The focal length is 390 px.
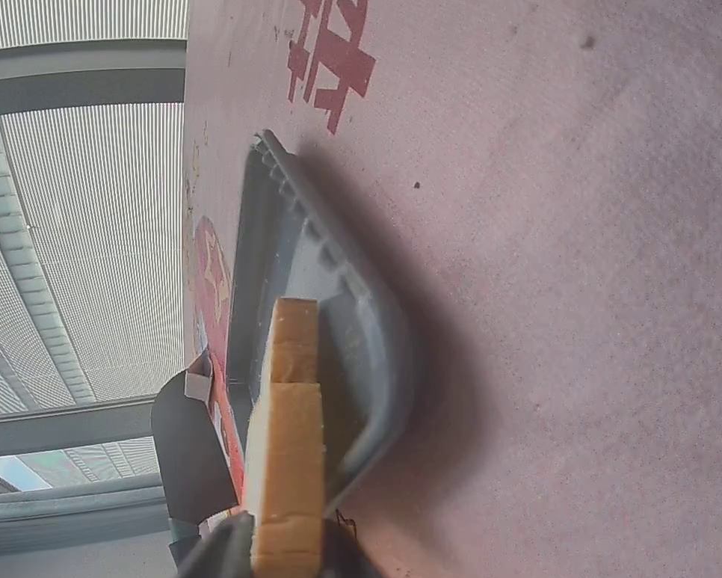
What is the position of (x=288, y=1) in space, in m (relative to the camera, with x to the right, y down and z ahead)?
(-0.021, -0.102, 0.119)

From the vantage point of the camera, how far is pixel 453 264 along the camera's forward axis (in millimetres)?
69

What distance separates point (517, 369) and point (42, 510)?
2525 mm

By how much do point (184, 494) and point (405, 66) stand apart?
1.164 ft

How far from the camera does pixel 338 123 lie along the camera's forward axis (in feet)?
0.326

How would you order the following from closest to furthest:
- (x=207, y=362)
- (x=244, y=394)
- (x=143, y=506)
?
(x=244, y=394) < (x=207, y=362) < (x=143, y=506)

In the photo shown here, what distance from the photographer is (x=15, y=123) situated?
0.545 m

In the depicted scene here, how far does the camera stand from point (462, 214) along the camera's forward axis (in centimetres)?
6.6

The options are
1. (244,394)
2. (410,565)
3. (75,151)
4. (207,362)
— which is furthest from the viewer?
(75,151)

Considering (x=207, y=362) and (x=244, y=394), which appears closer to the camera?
(x=244, y=394)

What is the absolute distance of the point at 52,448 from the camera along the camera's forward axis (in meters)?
1.241

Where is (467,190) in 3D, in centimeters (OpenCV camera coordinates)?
(1.8, -1.6, 6.5)

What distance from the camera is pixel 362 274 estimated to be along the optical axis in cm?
7.2

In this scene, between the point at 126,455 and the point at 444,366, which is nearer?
the point at 444,366

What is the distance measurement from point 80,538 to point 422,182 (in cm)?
366.2

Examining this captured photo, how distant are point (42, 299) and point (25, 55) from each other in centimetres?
61.7

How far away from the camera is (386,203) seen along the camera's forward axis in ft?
0.280

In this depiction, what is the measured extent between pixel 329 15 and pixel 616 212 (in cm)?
9.2

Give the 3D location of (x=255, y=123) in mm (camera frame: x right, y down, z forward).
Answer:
(-45, -75, 162)

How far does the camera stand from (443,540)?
73 mm

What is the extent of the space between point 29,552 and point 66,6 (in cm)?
406.7

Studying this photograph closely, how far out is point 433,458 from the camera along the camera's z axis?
0.250 feet

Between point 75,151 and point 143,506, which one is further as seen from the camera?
point 143,506
